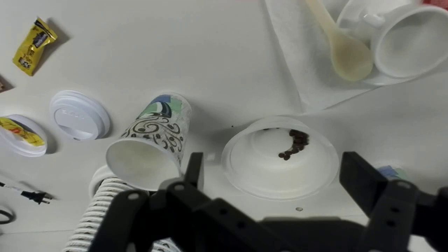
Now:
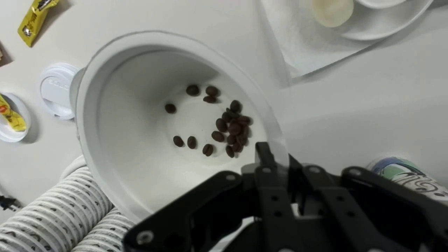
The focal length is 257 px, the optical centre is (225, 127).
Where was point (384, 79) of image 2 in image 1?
[389, 110]
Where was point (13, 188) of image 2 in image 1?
[41, 184]
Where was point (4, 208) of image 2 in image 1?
[39, 203]
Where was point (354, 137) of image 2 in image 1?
[356, 151]
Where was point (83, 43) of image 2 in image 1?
[90, 74]
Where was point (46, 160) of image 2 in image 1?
[69, 165]
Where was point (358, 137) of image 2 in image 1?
[360, 151]
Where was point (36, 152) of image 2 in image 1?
[58, 160]
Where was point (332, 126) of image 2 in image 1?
[338, 143]
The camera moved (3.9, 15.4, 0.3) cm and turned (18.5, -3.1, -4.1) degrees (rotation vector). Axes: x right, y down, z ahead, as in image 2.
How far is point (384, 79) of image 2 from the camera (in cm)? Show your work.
In image 1: (389, 110)
Lens distortion: small
Without the rotation = (389, 110) rotated by (-18.5, 3.1, 4.1) degrees = (414, 209)
Disparity in y = 209 - 79 = 130 px
Pixels from centre = 209 - 127 = 82 px
Depth = (focal length · move down - pixels from centre · move ahead) / disparity = (257 · 15.4 - 82 · 0.3) / 130 = (3957.8 - 24.6) / 130 = 3933.2 / 130 = 30.3 cm
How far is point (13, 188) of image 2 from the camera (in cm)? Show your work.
In image 1: (41, 184)
Lens distortion: small
Without the rotation = (41, 184) rotated by (-18.5, 3.1, 4.1) degrees = (33, 262)
Disparity in y = 262 - 188 = 74 px
Pixels from centre = 262 - 127 = 135 px
Depth = (focal length · move down - pixels from centre · move ahead) / disparity = (257 · 15.4 - 135 · 0.3) / 74 = (3957.8 - 40.5) / 74 = 3917.3 / 74 = 52.9 cm
